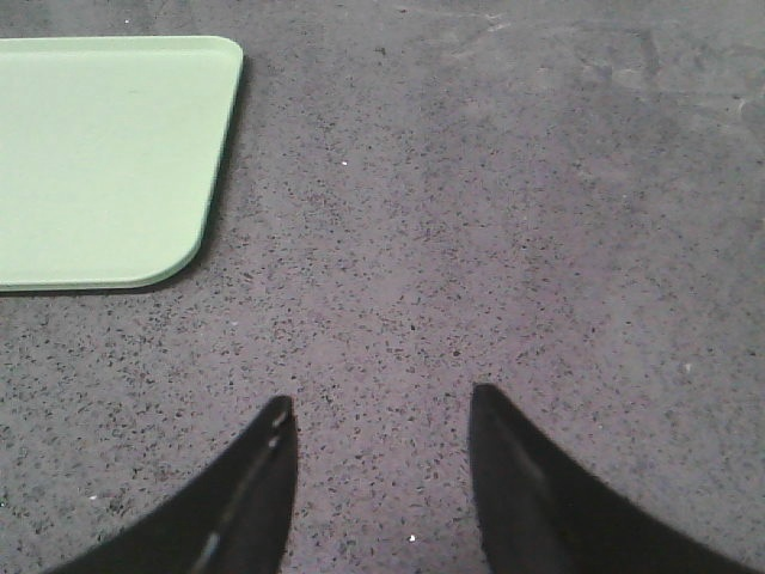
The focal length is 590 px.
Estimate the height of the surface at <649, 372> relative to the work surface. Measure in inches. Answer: 0.0 in
